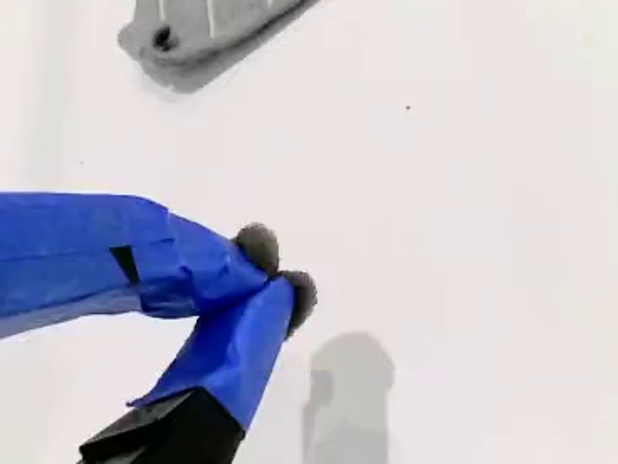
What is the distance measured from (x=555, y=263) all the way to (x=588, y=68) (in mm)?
38

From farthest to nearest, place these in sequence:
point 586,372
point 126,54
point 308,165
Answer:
point 126,54
point 308,165
point 586,372

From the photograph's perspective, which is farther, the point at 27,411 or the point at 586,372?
the point at 27,411

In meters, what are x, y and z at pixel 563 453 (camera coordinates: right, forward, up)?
(0.042, 0.124, -0.036)

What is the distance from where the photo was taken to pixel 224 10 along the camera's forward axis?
0.231 meters

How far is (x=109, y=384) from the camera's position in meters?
0.207

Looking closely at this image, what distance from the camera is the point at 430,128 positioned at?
16.3 centimetres

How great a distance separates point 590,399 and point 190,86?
0.154 m

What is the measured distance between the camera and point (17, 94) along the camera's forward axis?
1.063ft

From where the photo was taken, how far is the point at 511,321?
0.137m

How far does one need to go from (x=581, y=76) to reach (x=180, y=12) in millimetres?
150

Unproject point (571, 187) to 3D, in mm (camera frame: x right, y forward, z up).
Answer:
(48, 137, 8)

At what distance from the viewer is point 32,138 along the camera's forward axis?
0.298 m

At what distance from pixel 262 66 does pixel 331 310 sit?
79 millimetres

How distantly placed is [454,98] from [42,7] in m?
0.243

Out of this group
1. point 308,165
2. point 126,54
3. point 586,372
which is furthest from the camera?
point 126,54

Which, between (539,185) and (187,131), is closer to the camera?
(539,185)

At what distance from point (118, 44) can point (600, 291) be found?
0.203 m

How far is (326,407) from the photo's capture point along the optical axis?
0.160 m

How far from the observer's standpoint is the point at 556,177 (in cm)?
13.9

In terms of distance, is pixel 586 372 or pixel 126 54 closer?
pixel 586 372

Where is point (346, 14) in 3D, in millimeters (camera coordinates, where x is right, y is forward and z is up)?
(10, 193, 56)

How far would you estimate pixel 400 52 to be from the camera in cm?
17.6
